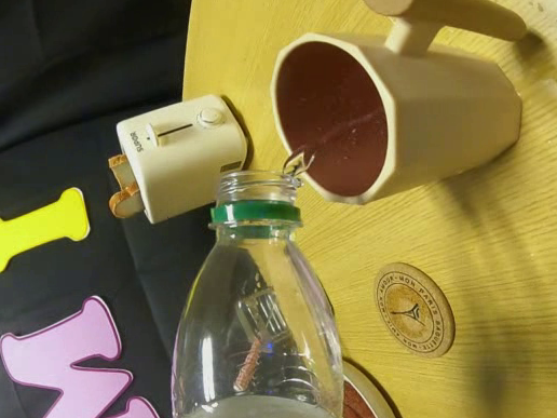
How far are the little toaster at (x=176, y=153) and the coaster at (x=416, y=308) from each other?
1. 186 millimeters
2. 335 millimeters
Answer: 2.
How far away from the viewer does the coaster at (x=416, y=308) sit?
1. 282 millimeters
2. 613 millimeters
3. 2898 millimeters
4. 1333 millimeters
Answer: 1.
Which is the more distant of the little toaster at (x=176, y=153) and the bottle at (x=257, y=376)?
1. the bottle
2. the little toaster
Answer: 2.
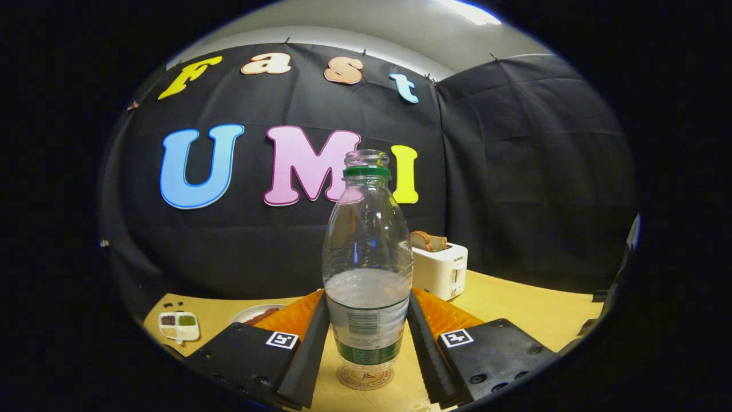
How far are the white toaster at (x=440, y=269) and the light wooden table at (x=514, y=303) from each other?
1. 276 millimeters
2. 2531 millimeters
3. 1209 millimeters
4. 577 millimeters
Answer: 1.
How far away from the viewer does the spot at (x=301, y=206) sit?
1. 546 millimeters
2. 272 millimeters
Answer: 1.
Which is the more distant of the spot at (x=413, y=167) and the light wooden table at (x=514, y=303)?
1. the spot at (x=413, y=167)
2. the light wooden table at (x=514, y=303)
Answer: 1.
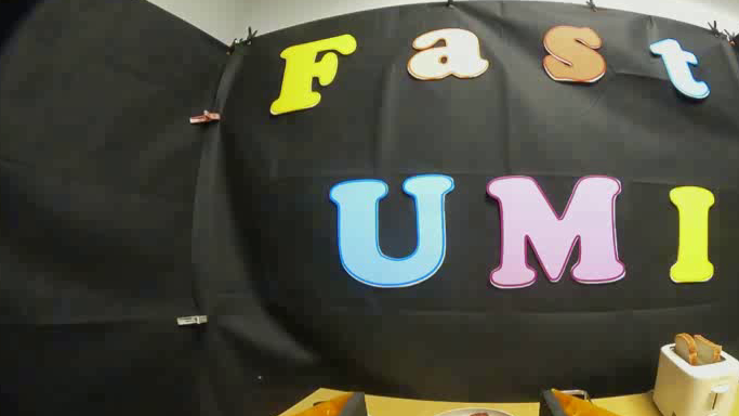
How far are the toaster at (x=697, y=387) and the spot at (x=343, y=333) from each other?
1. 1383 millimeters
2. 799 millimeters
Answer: 2.
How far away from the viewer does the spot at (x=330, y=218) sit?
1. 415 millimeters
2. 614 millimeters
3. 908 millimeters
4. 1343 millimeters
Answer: 3.
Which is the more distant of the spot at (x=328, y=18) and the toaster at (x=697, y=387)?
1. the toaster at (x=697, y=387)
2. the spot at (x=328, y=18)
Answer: 2.
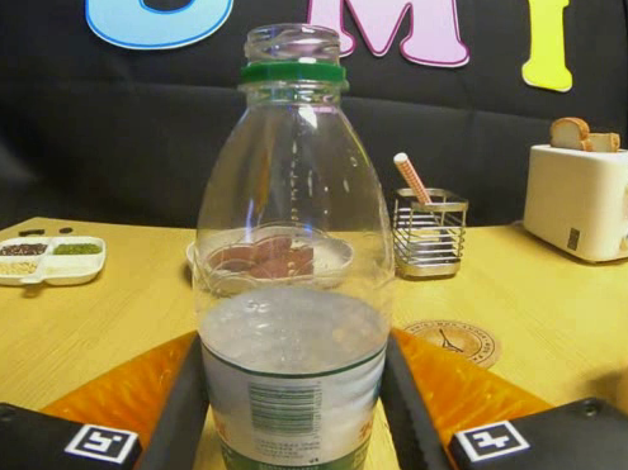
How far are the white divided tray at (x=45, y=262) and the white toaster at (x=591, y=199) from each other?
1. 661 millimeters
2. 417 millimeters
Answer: 1.
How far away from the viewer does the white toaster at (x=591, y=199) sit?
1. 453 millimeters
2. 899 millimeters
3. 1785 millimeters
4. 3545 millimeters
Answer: 1.
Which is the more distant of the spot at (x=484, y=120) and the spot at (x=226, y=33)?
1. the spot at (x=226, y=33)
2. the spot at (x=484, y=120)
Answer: 2.
